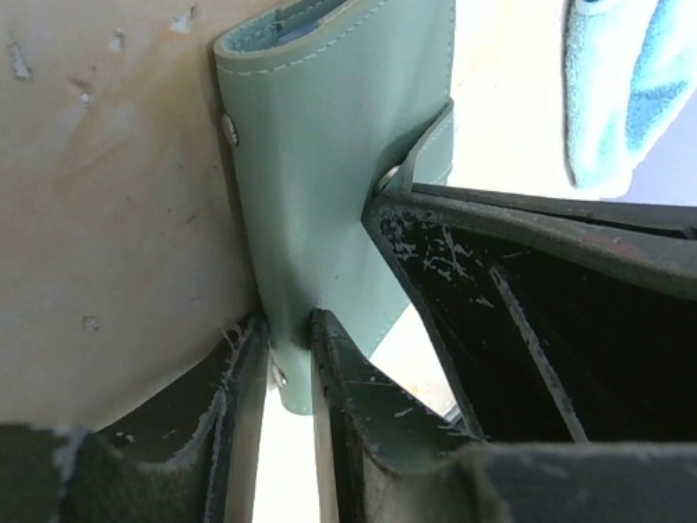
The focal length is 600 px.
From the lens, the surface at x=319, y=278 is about 0.144 m away.
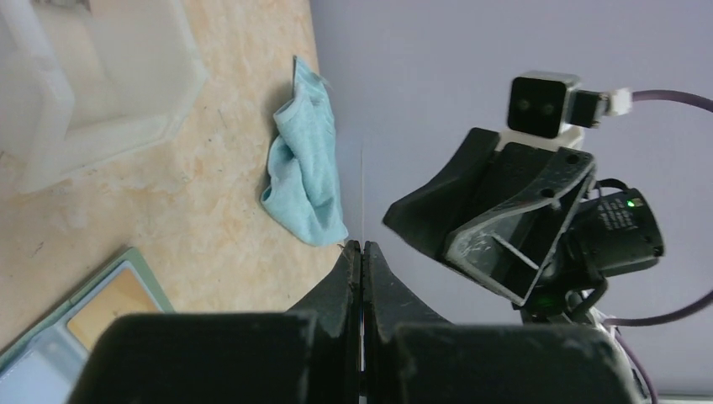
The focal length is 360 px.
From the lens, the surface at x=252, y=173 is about 0.467 m away.
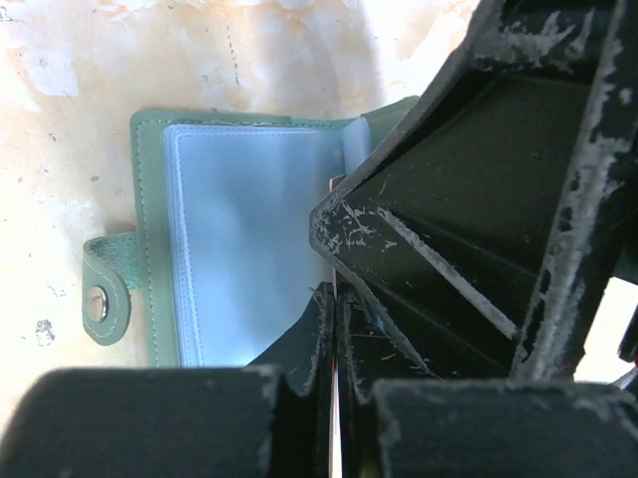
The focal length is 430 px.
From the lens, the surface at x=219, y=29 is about 0.159 m away.
